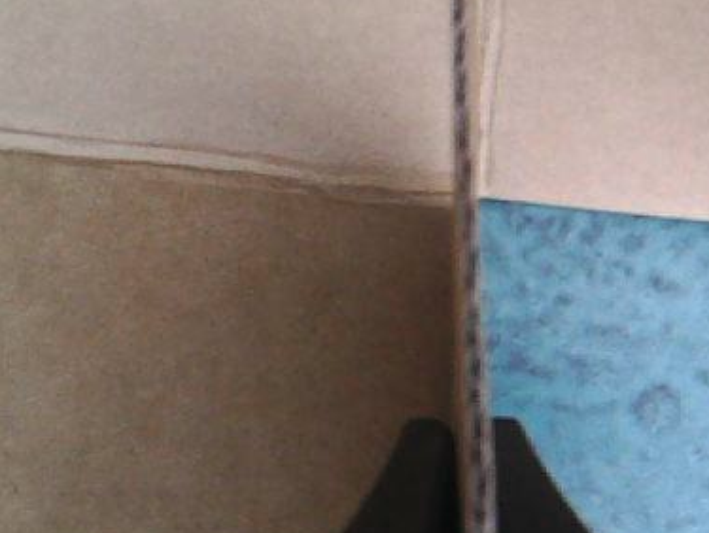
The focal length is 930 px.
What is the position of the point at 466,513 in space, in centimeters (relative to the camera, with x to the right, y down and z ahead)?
(1.3, 2.8, 10.7)

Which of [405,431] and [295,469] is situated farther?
[295,469]

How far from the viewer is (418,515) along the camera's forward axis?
3.66 inches

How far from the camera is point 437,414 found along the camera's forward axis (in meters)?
0.170

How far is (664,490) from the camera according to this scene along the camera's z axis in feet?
0.568

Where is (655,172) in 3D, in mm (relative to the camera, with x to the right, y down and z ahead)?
(56, -17, 169)

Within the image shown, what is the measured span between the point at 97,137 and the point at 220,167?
2.1cm

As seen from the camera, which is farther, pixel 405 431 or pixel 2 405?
pixel 2 405

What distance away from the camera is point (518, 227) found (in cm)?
16.9

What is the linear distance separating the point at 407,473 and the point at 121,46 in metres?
0.097

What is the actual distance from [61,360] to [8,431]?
0.015m

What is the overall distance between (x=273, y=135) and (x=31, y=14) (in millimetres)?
44

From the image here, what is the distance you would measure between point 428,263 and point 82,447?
0.068 metres

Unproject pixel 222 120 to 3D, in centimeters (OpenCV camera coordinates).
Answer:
(-2.3, -2.5, 16.5)

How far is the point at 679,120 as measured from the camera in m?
0.168

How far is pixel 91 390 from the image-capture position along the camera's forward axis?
16.9cm

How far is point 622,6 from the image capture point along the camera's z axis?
16.7cm

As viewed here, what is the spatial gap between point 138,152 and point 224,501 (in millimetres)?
63

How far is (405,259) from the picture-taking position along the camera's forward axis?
0.549ft

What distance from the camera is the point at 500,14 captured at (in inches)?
6.56

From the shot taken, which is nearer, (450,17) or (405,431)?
(405,431)
